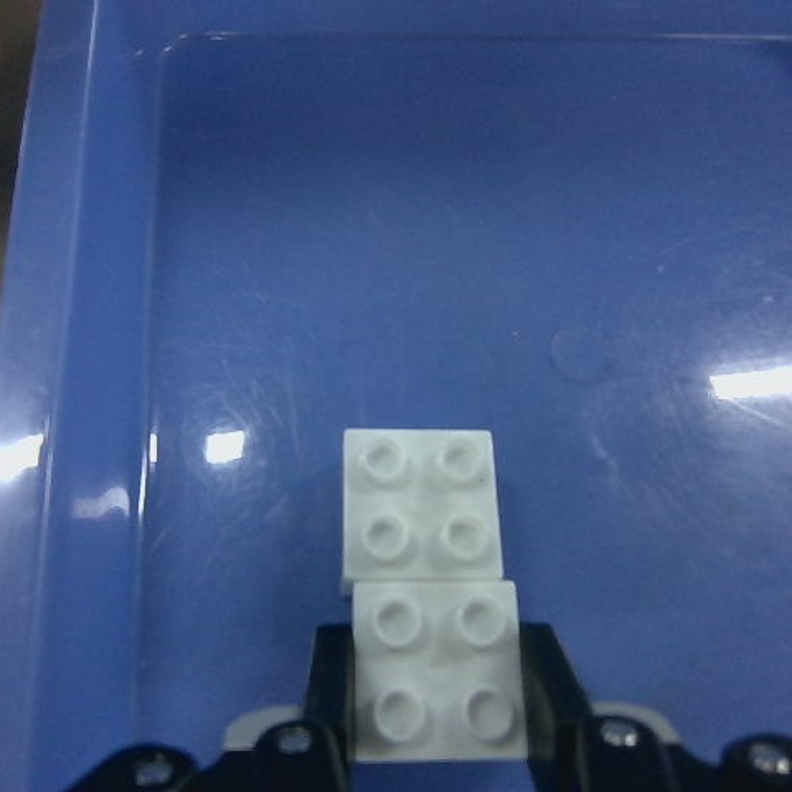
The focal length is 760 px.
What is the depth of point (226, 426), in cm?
18.0
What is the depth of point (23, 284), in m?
0.16
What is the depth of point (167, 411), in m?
0.18
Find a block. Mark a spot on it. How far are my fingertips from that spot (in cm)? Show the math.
Where the fingertips would meet: pixel (435, 677), depth ≈ 16.0 cm
Block: pixel (438, 655), depth ≈ 14.0 cm
Ahead = object depth - fingertip depth = 14.0 - 16.0 = -2.0 cm
Right of the fingertips ≈ -0.1 cm
Down from the fingertips ≈ -1.1 cm
Total distance = √(ahead² + right² + down²) = √((-2.0)² + (-0.1)² + (-1.1)²) = 2.3 cm
